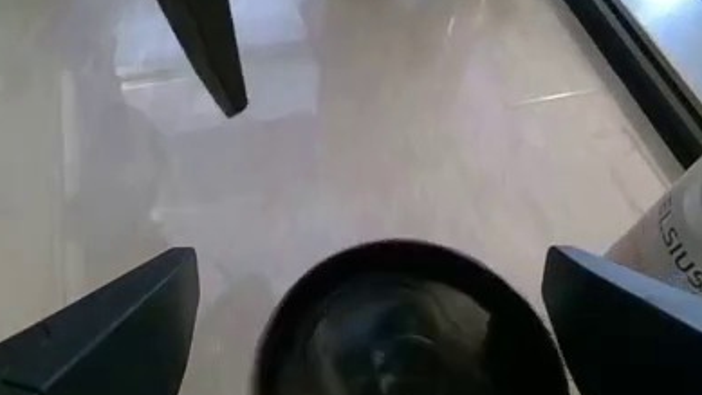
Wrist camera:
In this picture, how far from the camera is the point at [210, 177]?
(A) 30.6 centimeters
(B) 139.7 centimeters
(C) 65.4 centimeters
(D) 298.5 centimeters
(A)
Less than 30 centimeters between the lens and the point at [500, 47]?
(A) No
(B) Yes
(A)
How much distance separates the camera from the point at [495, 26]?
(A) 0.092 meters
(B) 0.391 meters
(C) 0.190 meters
(B)
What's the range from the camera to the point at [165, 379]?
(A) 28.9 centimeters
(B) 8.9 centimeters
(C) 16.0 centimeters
(B)
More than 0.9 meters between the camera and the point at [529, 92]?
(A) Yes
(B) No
(B)
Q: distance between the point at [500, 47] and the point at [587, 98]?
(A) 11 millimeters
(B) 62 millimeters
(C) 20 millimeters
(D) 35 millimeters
(B)
